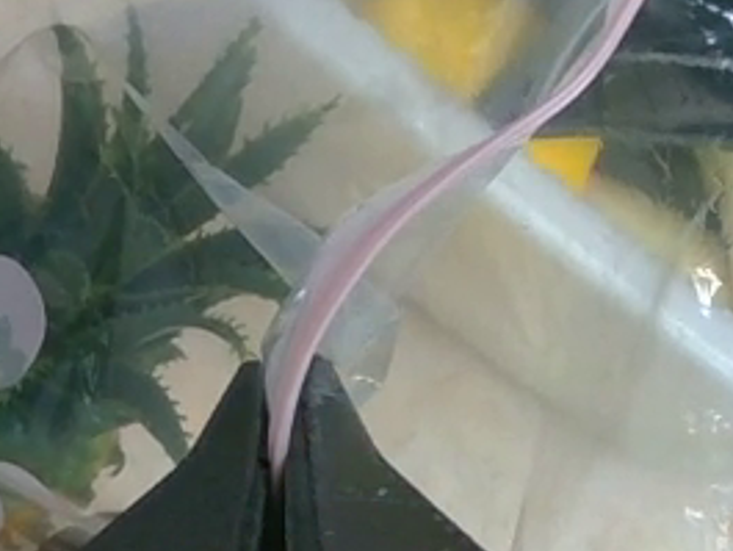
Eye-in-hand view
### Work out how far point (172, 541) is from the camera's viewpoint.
The camera is 8.8 centimetres from point (172, 541).

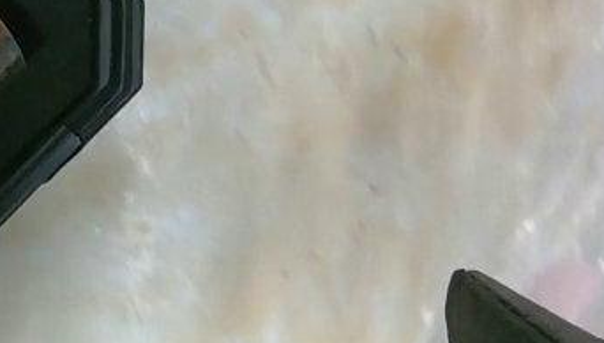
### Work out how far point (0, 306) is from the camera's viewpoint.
The camera is 18.1 centimetres from point (0, 306).

